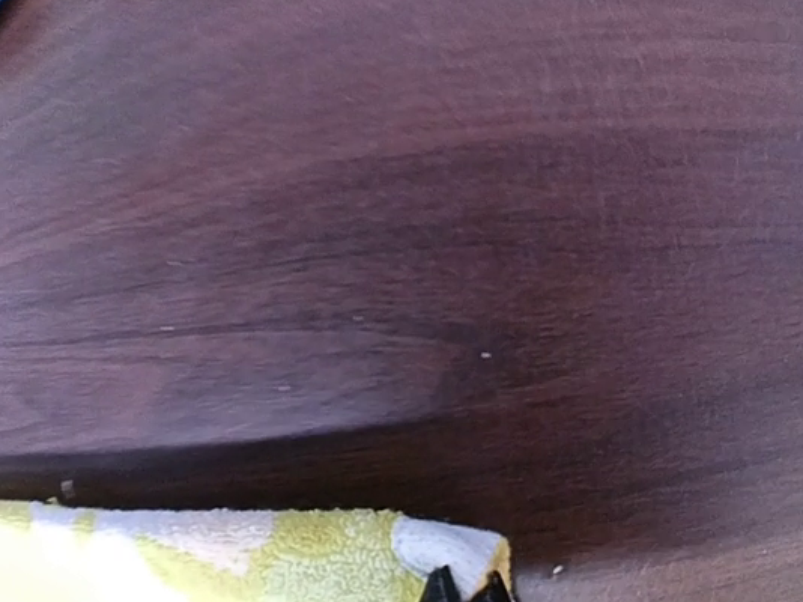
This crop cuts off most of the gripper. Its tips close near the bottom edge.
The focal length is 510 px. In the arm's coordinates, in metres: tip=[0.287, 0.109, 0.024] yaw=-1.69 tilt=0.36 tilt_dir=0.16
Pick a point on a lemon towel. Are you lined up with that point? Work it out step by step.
Lemon towel: pixel (84, 595)
Spot straight below the gripper: (467, 590)
Error right in the picture ≈ -0.133 m
Error up in the picture ≈ -0.040 m
Picture right, in the arm's axes = (cos(yaw), sin(yaw)) = (cos(-1.69), sin(-1.69)) = (-0.119, -0.993)
Picture up, in the arm's axes = (-sin(yaw), cos(yaw)) = (0.993, -0.119)
Move = error right · picture right + error up · picture up = -0.133 · (-0.119, -0.993) + (-0.040) · (0.993, -0.119) = (-0.024, 0.137) m
Goal = tip + move = (0.287, 0.109) + (-0.024, 0.137) = (0.263, 0.246) m
Length of the move = √((-0.024)² + 0.137²) = 0.139 m
Lined up (within 0.02 m)? 0.139 ≥ 0.02, so no
